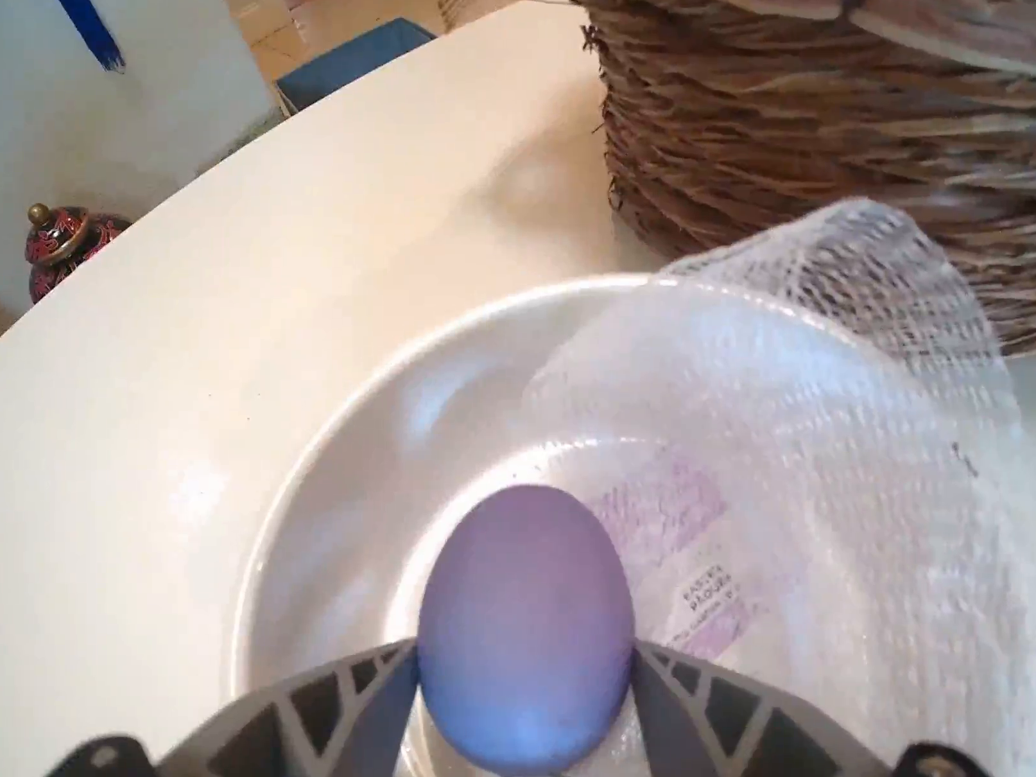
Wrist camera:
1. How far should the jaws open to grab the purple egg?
~1.7 inches
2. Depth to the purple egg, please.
~4.5 inches
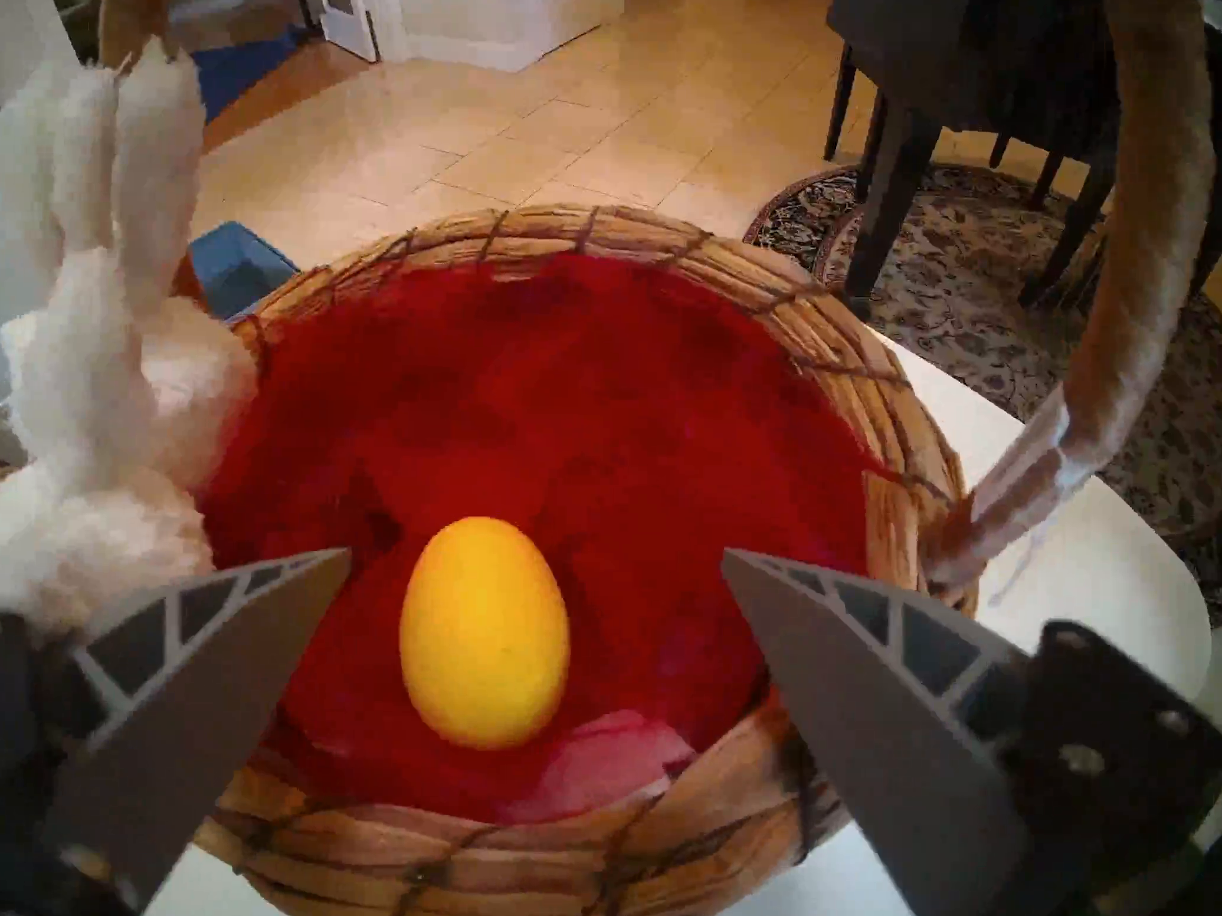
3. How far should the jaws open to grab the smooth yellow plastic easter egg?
~1.5 inches
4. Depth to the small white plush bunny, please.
~4.2 inches
